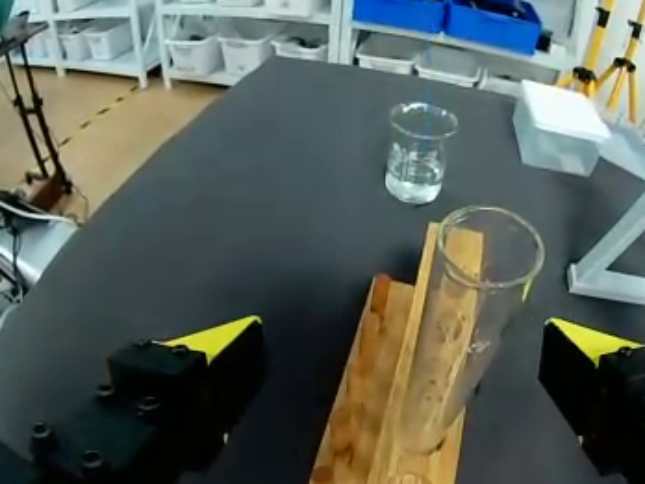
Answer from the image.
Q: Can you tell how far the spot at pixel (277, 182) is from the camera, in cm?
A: 40.8 cm.
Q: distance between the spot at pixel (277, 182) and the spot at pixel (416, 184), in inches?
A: 5.7 in.
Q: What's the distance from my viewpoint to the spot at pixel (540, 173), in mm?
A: 417 mm.
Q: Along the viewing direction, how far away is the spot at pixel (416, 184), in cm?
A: 36.4 cm.
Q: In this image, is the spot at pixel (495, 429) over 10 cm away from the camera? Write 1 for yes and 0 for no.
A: 1
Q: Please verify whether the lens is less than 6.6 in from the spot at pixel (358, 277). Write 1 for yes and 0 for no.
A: 0
